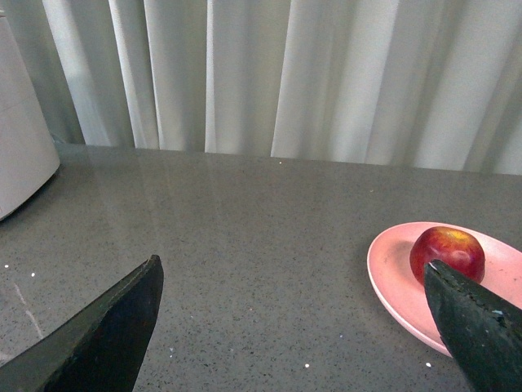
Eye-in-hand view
Q: Quick one: left or right to line the gripper up with the apple?
A: right
Q: how far and which way, in camera directions (left/right, up/down, forward/back), is the plate at (x=400, y=291) from the apple at (x=452, y=245)? (Unit: mm) Count left and down and forward as positive.
A: +52, +61, +23
